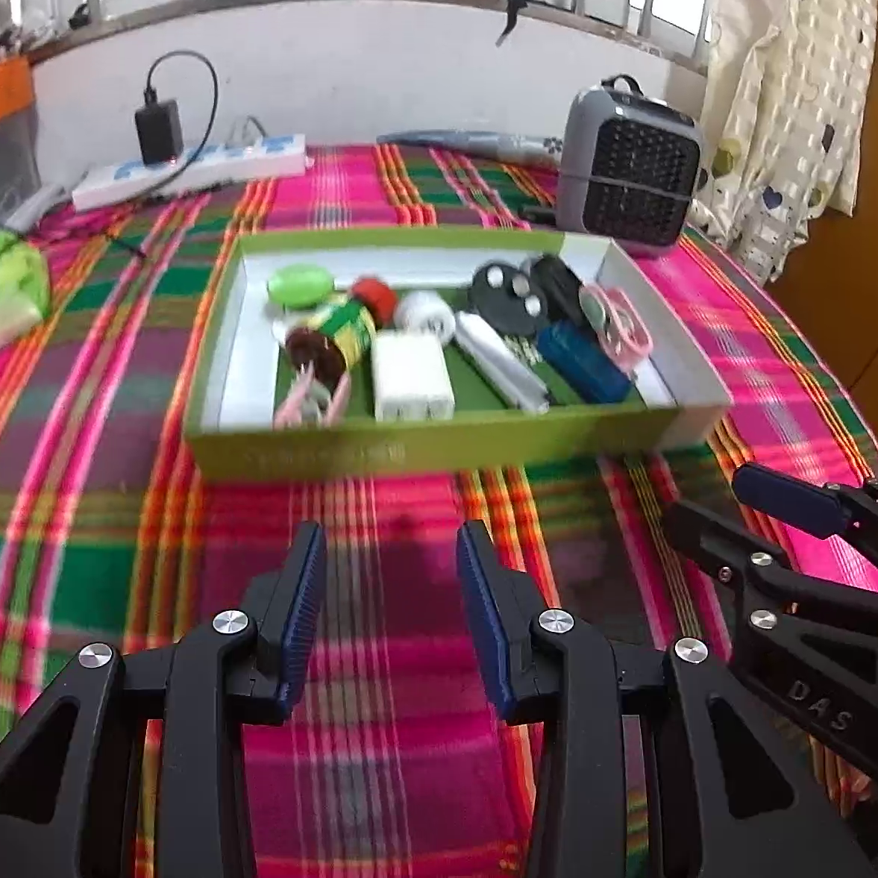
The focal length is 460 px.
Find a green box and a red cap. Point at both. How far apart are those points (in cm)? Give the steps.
Green box: at (241, 374), depth ~ 21.4 cm
Red cap: at (374, 293), depth ~ 21.4 cm
Offset in the image plane ~ 7.5 cm
Depth offset = 21.4 - 21.4 = 0.0 cm
Straight-line distance = sqrt(offset in the image plane**2 + depth offset**2) = sqrt(7.5**2 + 0.0**2) = 7.5 cm
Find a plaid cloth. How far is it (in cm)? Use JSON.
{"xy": [34, 512], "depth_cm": 15.9}
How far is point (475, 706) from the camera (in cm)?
12.6
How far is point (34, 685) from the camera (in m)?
0.112
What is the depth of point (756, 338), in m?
0.269
